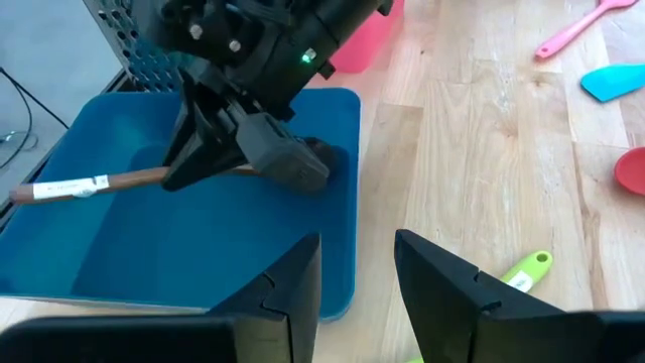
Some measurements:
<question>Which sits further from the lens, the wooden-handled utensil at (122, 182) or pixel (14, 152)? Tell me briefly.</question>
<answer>Pixel (14, 152) is farther.</answer>
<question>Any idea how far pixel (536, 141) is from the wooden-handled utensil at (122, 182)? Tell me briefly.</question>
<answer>About 348 mm, straight-line.</answer>
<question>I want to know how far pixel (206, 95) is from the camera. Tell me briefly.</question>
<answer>Maybe 215 mm.</answer>
